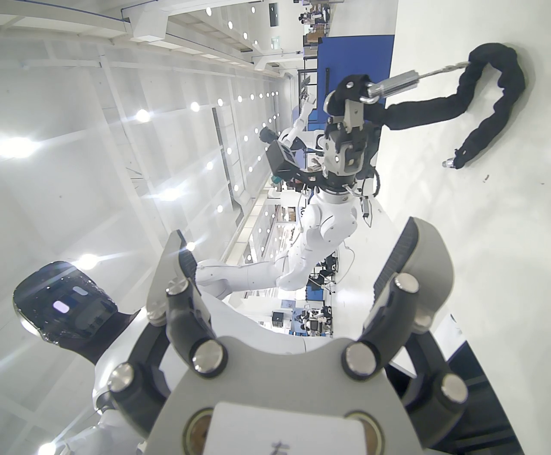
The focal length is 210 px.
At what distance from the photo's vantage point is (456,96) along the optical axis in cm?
29.0

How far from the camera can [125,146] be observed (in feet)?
10.581

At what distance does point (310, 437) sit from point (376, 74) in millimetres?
1354

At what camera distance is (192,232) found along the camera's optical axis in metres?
4.571

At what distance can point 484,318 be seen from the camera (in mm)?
246

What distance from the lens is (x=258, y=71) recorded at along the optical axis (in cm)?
635.9

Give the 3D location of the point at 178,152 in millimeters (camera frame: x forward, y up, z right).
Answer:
(4229, 1379, -2123)

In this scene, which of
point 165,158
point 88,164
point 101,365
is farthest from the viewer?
point 165,158

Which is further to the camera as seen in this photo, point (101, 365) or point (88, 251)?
point (88, 251)

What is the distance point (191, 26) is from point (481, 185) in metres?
6.060

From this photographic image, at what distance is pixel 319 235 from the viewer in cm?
42.8

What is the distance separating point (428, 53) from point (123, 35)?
4536 millimetres

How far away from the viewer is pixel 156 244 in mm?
3765

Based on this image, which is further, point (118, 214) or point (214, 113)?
point (214, 113)

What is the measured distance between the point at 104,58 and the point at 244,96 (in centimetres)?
394.1

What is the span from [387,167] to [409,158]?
0.406ft

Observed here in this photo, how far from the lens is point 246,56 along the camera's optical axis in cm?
616.2

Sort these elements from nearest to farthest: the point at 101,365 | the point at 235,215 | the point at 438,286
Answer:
the point at 438,286 < the point at 101,365 < the point at 235,215

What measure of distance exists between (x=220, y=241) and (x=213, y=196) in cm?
117.3

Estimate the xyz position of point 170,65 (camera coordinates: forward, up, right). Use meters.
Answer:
(3.941, 3.082, -2.212)

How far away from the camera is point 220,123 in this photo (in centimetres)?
533.8

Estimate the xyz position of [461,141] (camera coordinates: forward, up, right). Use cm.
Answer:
(31.1, 12.1, 28.4)

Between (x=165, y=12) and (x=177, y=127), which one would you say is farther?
(x=177, y=127)
